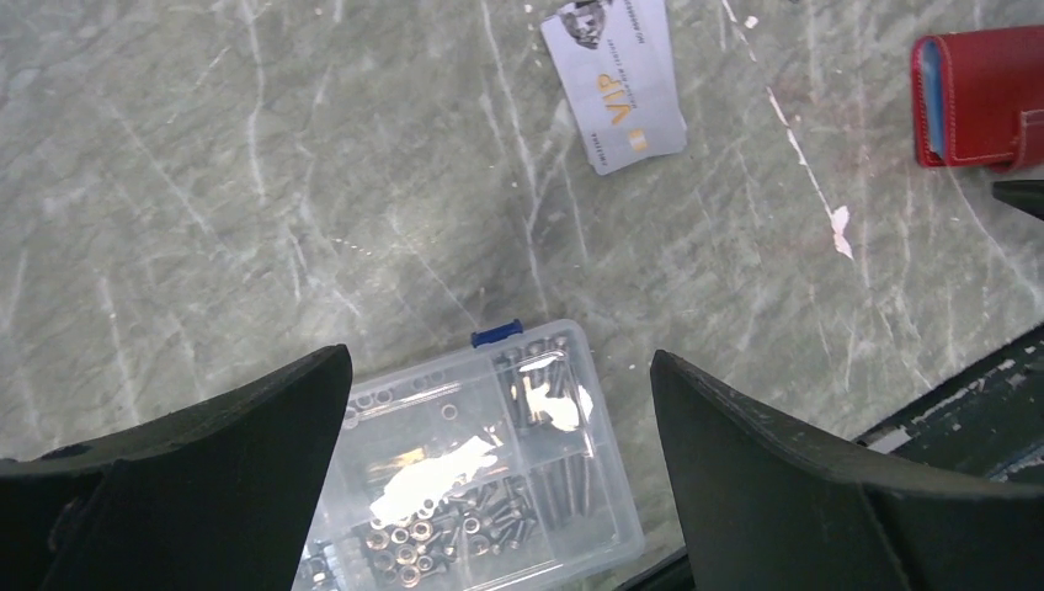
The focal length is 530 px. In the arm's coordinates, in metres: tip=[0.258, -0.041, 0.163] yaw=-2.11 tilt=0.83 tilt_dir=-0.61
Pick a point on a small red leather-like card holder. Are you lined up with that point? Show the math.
Small red leather-like card holder: at (976, 70)
Spot straight below the gripper: (487, 312)
Error right in the image: about 0.269 m
Error up in the image: about 0.138 m
Image right, in the arm's axes = (cos(yaw), sin(yaw)) = (cos(-2.11), sin(-2.11)) = (-0.513, -0.858)
Image up, in the arm's axes = (-sin(yaw), cos(yaw)) = (0.858, -0.513)
Move = error right * image right + error up * image up = 0.269 * (-0.513, -0.858) + 0.138 * (0.858, -0.513) = (-0.020, -0.302) m
Target = tip + move = (0.258, -0.041) + (-0.020, -0.302) = (0.238, -0.343) m
Distance to move = sqrt((-0.020)^2 + (-0.302)^2) = 0.303 m
Lined up (within 0.02 m)? 0.303 >= 0.02, so no
